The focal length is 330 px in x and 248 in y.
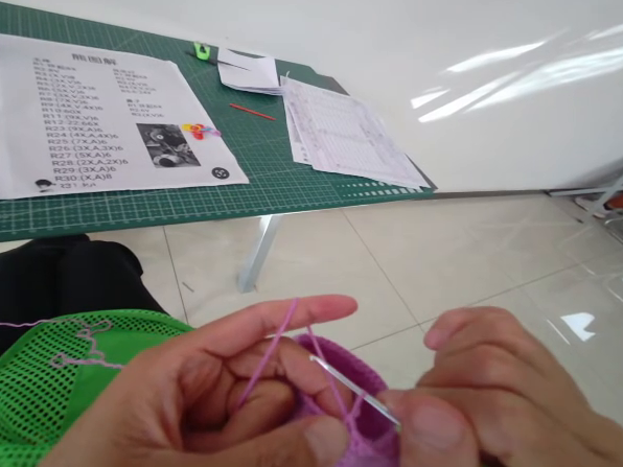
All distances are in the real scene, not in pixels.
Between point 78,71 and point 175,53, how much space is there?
17.3cm

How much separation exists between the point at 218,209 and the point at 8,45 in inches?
12.78

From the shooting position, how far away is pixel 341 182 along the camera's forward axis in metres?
0.418

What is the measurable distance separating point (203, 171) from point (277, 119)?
19.2cm

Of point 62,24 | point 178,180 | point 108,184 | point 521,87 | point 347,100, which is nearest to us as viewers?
point 108,184

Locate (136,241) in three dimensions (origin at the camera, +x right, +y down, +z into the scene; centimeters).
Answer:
(-54.3, 3.2, 99.0)

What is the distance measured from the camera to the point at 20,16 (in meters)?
0.308

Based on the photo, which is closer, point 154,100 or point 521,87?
point 154,100

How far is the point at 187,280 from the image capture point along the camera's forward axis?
99.7 cm

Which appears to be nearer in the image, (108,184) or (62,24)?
(108,184)

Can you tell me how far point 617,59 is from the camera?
101.9 cm

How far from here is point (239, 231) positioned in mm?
1186

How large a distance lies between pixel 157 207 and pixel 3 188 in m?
0.108

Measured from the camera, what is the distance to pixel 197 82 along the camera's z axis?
1.325 ft

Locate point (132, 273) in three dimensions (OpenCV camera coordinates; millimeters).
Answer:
(-272, 80, 495)

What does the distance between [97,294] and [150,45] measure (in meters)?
0.466

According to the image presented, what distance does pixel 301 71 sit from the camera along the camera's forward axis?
577 millimetres

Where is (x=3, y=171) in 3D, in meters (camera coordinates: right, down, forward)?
(-0.232, -0.061, 0.217)

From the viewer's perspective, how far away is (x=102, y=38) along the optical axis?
1.179 ft

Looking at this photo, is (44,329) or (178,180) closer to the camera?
(178,180)

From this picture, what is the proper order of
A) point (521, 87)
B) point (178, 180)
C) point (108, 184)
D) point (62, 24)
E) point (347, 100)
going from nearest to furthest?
1. point (108, 184)
2. point (178, 180)
3. point (62, 24)
4. point (347, 100)
5. point (521, 87)

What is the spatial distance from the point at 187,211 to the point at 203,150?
4.15 inches

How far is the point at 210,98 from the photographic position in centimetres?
39.7
